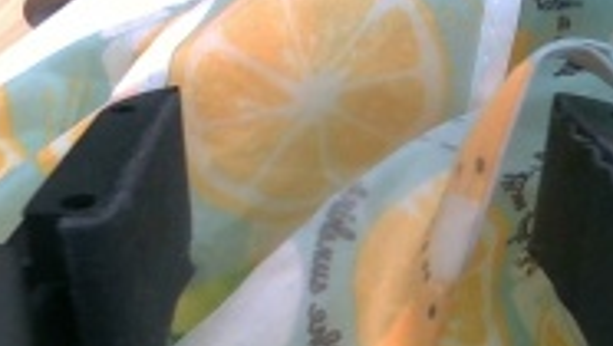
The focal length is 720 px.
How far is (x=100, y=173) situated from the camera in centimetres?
8.8

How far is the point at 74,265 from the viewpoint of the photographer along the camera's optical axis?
7.8 centimetres

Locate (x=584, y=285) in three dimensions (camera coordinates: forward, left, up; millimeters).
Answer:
(95, -38, -15)

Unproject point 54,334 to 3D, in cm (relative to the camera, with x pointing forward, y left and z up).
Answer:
(8.0, 2.8, -1.8)

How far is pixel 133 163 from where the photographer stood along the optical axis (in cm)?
9.0

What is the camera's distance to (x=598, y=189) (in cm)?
9.2

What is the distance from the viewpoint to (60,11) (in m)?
0.40

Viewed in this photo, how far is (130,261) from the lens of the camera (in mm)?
82

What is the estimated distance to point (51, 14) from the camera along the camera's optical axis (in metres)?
0.42

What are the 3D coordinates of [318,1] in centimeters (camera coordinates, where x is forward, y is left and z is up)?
(13.8, -0.2, 3.2)

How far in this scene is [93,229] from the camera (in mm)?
78

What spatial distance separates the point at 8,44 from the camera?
0.41 meters
